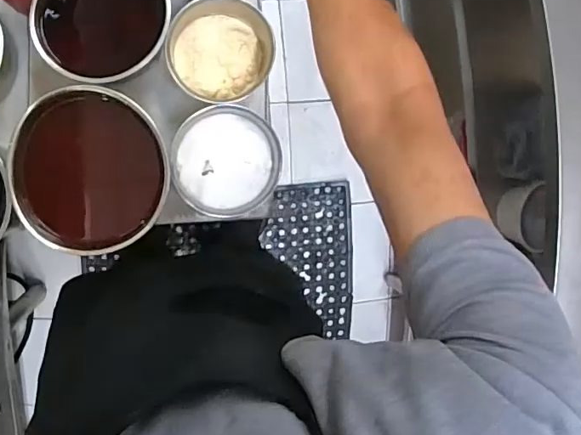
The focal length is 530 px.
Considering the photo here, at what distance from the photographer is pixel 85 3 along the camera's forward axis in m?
1.30

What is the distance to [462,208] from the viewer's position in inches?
13.17

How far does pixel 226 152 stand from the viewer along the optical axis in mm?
586

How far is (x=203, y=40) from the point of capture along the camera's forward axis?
603 millimetres

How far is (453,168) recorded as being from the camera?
1.160ft

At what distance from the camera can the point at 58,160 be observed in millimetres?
1209

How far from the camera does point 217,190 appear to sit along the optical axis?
1.935 ft
